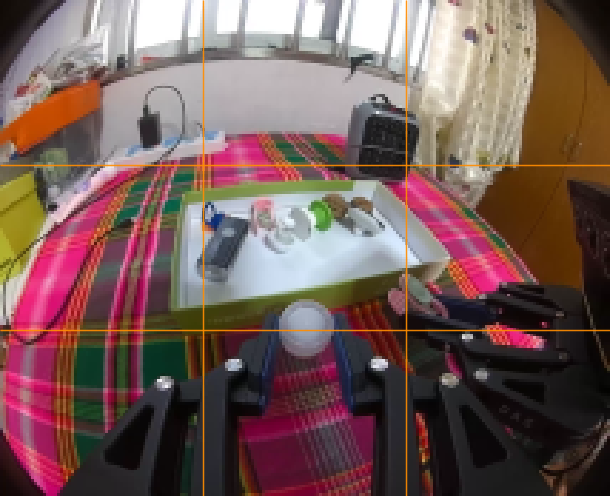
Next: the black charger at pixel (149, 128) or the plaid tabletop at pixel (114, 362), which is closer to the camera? The plaid tabletop
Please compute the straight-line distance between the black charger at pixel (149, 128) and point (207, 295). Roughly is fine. About 372 millimetres
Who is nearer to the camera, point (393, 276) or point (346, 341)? Point (346, 341)
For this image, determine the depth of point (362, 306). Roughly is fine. About 188 millimetres
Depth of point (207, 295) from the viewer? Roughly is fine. About 175 millimetres
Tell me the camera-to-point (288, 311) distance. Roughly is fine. About 114 millimetres
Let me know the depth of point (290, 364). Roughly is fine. About 149 millimetres
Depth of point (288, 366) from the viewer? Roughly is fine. About 148 millimetres
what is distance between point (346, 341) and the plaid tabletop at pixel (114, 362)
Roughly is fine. About 169 millimetres
